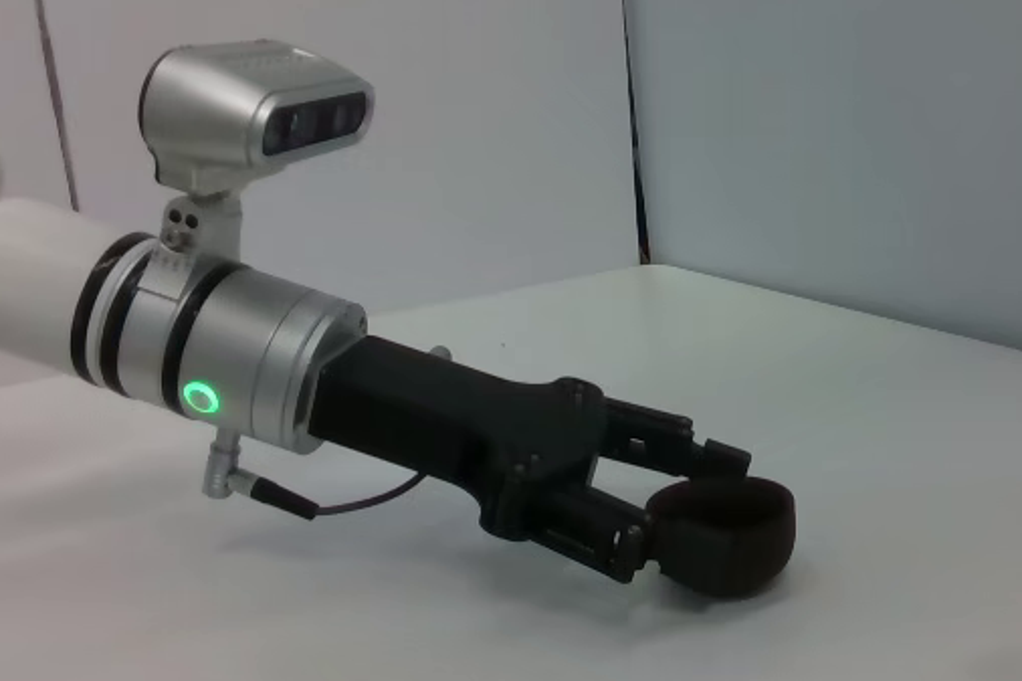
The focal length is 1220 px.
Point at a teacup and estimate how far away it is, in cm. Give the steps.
Position in the image: (726, 538)
Opposite edges: (649, 538), (794, 538)
Size in the image = 794 - 649 = 145 px
Real size ≈ 5.0 cm
Distance = focal length × real size / size in the image = 1220 × 5.0 / 145 = 42.1 cm
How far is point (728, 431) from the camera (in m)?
0.577
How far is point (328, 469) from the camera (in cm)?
56.1
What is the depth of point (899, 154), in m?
0.720
